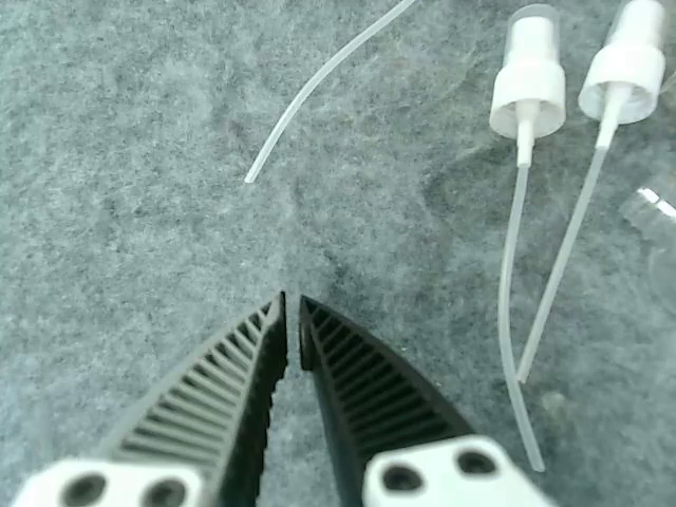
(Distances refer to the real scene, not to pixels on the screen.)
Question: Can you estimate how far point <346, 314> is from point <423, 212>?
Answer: Approximately 4.4 cm.

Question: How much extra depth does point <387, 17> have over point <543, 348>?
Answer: Approximately 2.8 cm.

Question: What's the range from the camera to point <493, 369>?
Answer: Approximately 15.2 cm.

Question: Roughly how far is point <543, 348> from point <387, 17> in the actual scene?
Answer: Approximately 13.1 cm.

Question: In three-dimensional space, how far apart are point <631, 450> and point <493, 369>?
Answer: Approximately 4.6 cm.

